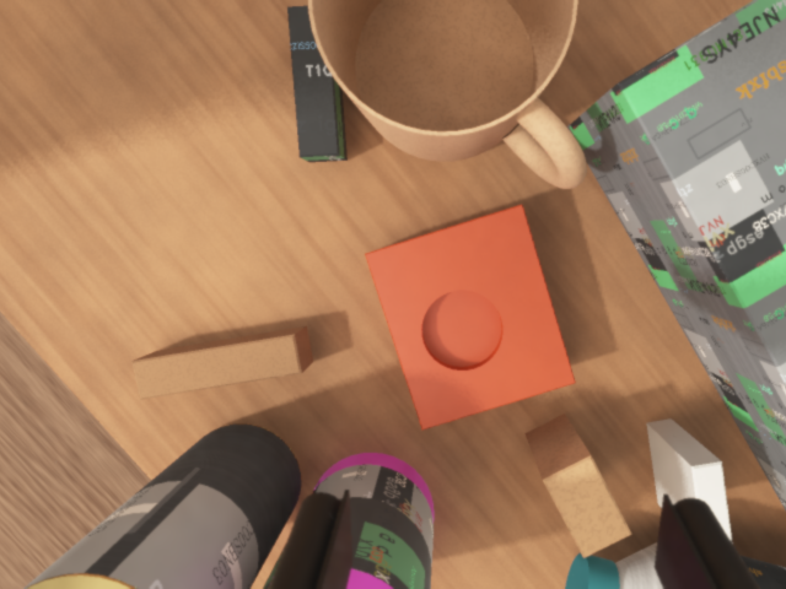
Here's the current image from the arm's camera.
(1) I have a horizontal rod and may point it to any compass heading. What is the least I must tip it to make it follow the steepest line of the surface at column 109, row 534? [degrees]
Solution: Roughly 90°
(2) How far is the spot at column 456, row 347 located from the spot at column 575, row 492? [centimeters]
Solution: Roughly 7 cm
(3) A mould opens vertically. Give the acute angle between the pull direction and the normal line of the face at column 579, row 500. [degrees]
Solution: Roughly 0°
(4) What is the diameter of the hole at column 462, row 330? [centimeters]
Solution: Roughly 3 cm
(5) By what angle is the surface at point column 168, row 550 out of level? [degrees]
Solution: Roughly 90°
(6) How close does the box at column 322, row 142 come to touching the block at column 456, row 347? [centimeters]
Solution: Roughly 4 cm
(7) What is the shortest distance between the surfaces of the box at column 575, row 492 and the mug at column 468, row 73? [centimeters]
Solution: Roughly 10 cm
